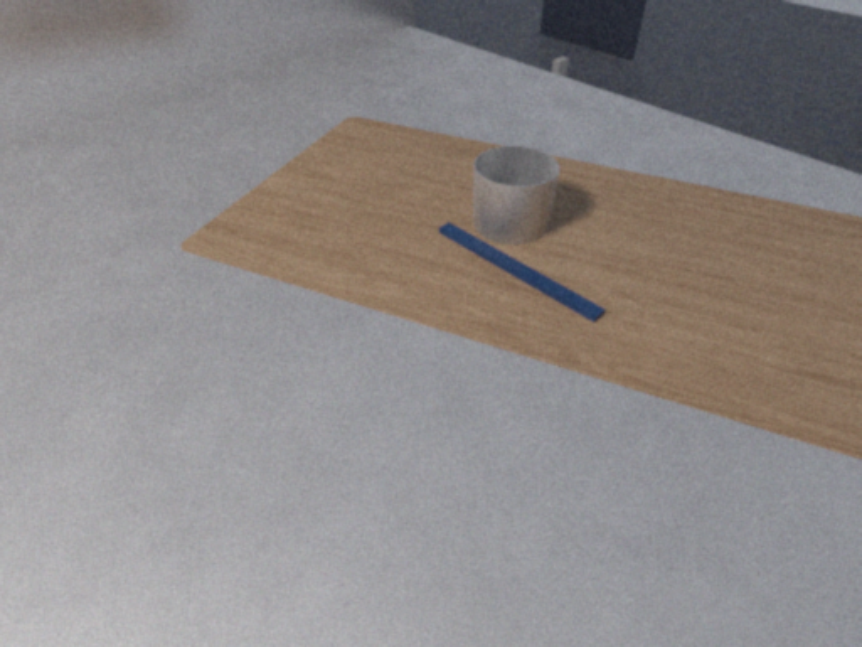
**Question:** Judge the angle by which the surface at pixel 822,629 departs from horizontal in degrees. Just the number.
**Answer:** 0

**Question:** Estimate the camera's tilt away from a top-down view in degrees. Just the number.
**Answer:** 48

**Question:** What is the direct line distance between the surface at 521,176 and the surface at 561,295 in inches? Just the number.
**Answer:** 7

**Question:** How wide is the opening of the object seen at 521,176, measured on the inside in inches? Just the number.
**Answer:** 3

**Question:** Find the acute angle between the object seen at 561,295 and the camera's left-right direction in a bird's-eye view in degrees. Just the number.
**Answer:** 46

